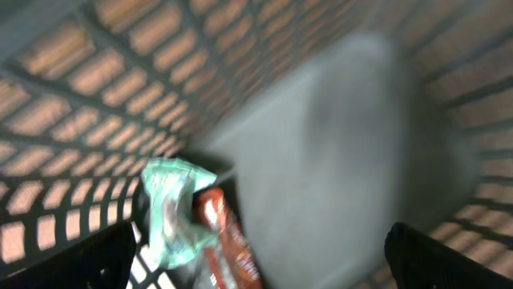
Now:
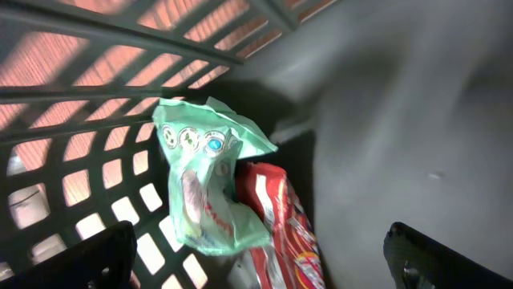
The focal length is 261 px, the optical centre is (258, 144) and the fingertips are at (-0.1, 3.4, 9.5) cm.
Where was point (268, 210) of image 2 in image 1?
[215, 221]
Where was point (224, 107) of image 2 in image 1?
[185, 163]
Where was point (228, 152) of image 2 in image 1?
[189, 185]
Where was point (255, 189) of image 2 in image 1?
[205, 210]
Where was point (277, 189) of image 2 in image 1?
[219, 204]
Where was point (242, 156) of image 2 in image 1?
[195, 190]
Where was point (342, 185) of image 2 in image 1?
[255, 203]
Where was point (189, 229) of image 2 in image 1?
[166, 240]
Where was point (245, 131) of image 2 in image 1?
[198, 171]
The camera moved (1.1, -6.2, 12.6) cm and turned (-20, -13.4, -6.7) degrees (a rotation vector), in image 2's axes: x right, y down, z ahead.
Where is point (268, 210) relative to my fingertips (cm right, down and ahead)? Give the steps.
In image 1: (215, 221)
Lens distortion: small
Without the rotation = (215, 221) rotated by (20, 13.4, 6.7) degrees = (274, 125)
Disparity in y = 125 − 210 = -85 px
Pixels from centre = 125 − 144 = -19 px
Depth = (focal length × move down − pixels from centre × move ahead) ÷ disparity = (261 × (-6.2) − (-19) × 12.6) ÷ (-85) = (-1618.2 − (-239.4)) ÷ (-85) = -1378.8 ÷ (-85) = 16.2 cm
Right of the camera = (x − centre x) × depth ÷ focal length = (268 − 258) × 16.2 ÷ 261 = 0.6 cm
Down from the camera = (y − centre y) × depth ÷ focal length = (210 − 144) × 16.2 ÷ 261 = 4.1 cm
Offset = (right, down, depth) − fingertips = (0.6, 4.1, 16.2) − (-0.1, 3.4, 9.5) = (0.7, 0.7, 6.7) cm
Would the fingertips close on that exact spot? no
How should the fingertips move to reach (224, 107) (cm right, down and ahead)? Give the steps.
In image 1: (185, 163)
Lens distortion: small
Without the rotation = (185, 163) rotated by (20, 13.4, 6.7) degrees = (250, 66)
Disparity in y = 66 − 107 = -41 px
Pixels from centre = 66 − 144 = -78 px
Depth = (focal length × move down − pixels from centre × move ahead) ÷ disparity = (261 × (-6.2) − (-78) × 12.6) ÷ (-41) = (-1618.2 − (-982.8)) ÷ (-41) = -635.4 ÷ (-41) = 15.5 cm
Right of the camera = (x − centre x) × depth ÷ focal length = (224 − 258) × 15.5 ÷ 261 = -2.0 cm
Down from the camera = (y − centre y) × depth ÷ focal length = (107 − 144) × 15.5 ÷ 261 = -2.2 cm
Offset = (right, down, depth) − fingertips = (-2.0, -2.2, 15.5) − (-0.1, 3.4, 9.5) = (-1.9, -5.6, 6.0) cm
Would the fingertips close on that exact spot? no
